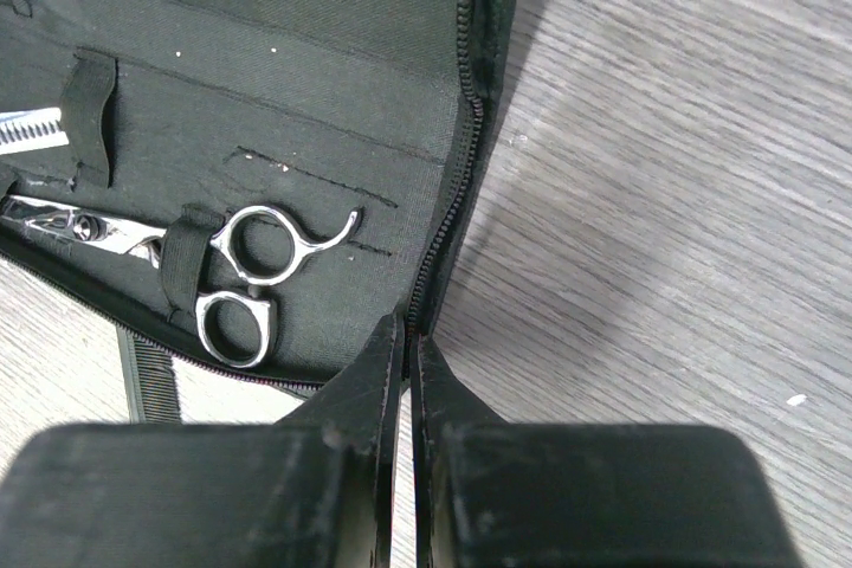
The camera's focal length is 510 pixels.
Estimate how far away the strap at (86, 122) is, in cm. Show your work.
True size ≈ 4.2 cm
Edge pixels: (83, 180), (90, 51)
Size in pixels = √((90 − 83)² + (180 − 51)²) = 129 px
Distance = focal length × true size / size in pixels = 510 × 4.2 / 129 = 16.6 cm
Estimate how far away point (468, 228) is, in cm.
14.1
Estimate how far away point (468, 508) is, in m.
0.032
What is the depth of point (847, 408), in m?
0.121
